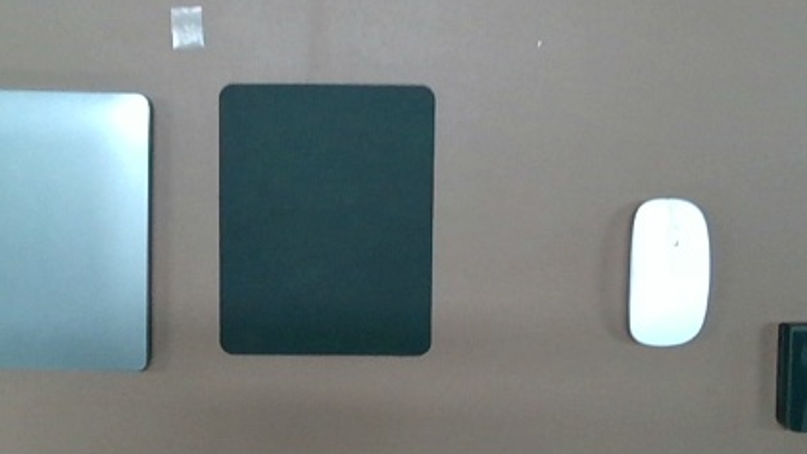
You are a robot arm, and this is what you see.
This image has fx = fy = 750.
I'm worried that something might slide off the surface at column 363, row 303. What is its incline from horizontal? approximately 0°
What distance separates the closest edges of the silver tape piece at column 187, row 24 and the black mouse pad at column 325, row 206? approximately 3.6 centimetres
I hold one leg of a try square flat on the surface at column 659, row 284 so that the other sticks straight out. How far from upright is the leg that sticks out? approximately 5°
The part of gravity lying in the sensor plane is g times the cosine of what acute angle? approximately 82°
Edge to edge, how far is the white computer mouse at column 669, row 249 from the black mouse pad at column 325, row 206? approximately 14.7 centimetres
